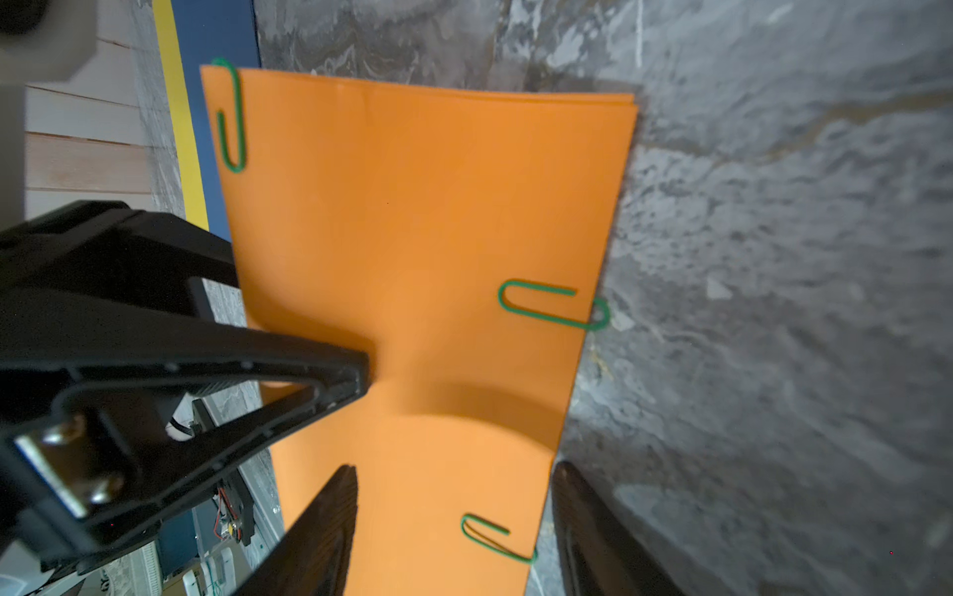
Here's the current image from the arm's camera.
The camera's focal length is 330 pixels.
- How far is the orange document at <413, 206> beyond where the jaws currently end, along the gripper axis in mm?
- 30 millimeters
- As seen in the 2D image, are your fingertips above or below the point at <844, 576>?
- Above
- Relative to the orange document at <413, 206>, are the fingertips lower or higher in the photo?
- Lower
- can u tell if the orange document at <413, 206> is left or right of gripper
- Left
